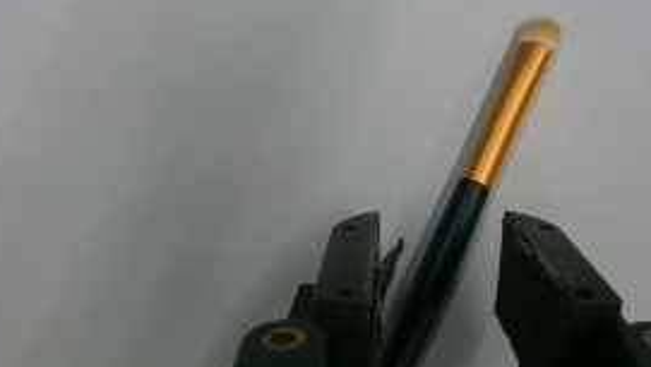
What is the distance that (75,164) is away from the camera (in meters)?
0.127

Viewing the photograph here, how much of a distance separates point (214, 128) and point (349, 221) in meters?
0.044

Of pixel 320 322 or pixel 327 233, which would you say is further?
pixel 327 233

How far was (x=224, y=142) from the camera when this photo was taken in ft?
0.409

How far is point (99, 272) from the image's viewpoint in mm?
123

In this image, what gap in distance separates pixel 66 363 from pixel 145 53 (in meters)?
0.072

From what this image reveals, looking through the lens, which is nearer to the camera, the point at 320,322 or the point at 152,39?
the point at 320,322

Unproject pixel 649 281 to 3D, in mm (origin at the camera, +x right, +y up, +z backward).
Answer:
(74, -22, -109)

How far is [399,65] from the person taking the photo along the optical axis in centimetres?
12.3

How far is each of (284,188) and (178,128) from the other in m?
0.028

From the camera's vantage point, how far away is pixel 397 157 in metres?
0.120

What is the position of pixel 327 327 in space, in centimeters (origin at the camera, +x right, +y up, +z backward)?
(0.0, -2.0, -7.1)

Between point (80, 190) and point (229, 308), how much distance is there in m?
0.044

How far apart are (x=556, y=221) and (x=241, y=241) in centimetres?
7.2

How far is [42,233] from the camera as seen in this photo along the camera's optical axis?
12.5 centimetres

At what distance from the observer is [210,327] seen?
118 millimetres

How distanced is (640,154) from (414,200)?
5.4 centimetres

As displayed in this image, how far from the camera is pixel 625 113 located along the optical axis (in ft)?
0.380

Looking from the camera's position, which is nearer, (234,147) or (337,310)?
(337,310)

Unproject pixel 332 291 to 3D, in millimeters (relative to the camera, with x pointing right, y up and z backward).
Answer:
(1, -15, -73)

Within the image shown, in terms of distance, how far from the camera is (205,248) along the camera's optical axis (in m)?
0.121
